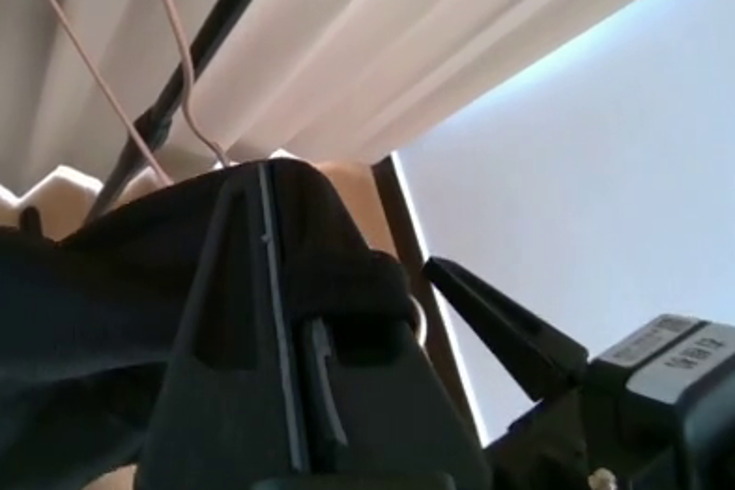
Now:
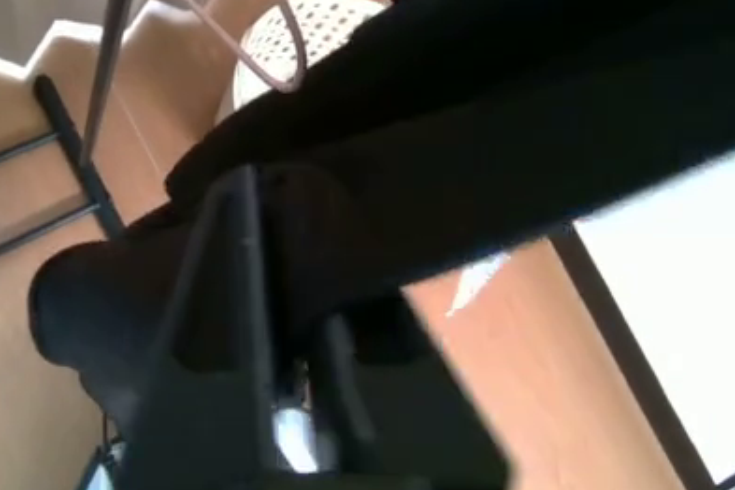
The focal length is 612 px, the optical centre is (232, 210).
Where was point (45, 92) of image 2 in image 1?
[30, 222]
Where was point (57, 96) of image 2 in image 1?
[40, 229]
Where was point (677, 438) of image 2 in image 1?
out of view
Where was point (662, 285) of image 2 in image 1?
out of view
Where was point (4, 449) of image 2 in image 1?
out of view
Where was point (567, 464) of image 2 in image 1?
out of view
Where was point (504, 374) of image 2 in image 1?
out of view
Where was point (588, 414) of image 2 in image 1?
out of view
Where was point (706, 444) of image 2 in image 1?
out of view
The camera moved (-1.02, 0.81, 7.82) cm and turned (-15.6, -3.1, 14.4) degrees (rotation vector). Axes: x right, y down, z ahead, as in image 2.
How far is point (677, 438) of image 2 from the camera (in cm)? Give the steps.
Same point in image 1: out of view, so can't triangulate
Depth ≈ 140.7 cm
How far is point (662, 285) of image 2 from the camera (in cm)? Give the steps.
Same point in image 1: out of view, so can't triangulate
Depth ≈ 129.7 cm
